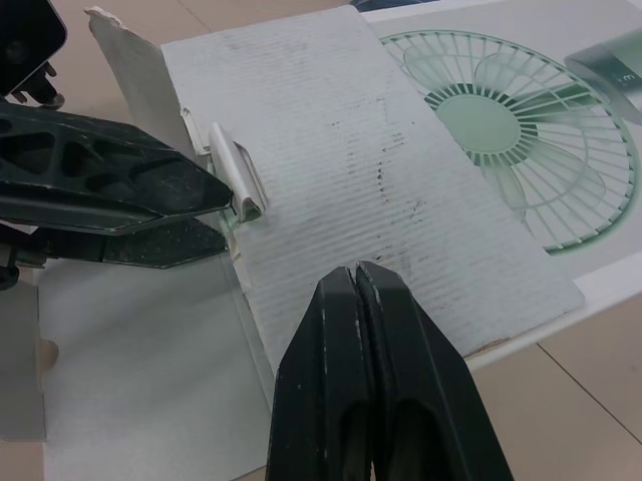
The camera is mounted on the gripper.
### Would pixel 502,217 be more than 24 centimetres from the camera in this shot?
no

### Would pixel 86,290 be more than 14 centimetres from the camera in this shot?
yes

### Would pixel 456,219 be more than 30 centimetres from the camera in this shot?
no

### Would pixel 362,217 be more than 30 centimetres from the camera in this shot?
no

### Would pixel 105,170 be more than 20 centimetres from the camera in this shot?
no

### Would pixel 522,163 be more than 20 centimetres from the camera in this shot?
no

